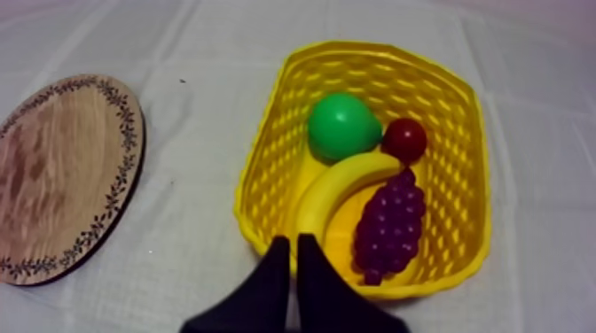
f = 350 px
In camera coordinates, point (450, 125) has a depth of 32 cm.
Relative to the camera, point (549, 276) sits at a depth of 29 cm.
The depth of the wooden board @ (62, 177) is 34 cm.
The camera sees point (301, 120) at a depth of 34 cm.
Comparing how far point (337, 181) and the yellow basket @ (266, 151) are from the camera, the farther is point (337, 181).
